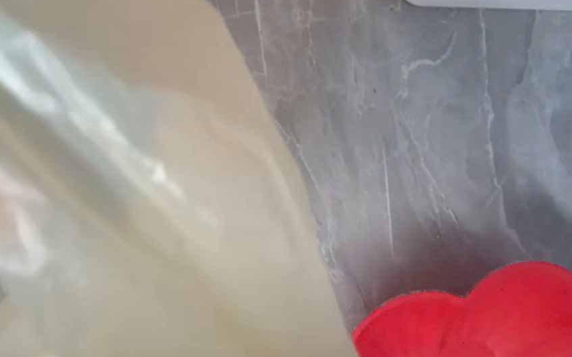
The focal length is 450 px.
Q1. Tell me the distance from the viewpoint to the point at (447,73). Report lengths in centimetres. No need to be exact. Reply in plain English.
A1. The point at (447,73) sits 27 cm from the camera.

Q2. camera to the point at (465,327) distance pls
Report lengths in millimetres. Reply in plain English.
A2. The point at (465,327) has a depth from the camera of 275 mm.

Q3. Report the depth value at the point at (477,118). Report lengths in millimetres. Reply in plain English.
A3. The camera is separated from the point at (477,118) by 275 mm.

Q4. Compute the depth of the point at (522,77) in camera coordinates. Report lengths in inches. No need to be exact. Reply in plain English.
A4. The point at (522,77) sits 11 in from the camera.

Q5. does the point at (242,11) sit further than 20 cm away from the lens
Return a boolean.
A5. true

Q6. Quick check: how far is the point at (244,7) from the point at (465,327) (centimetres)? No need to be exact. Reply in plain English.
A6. A string stretched from the point at (244,7) to the point at (465,327) would measure 22 cm.

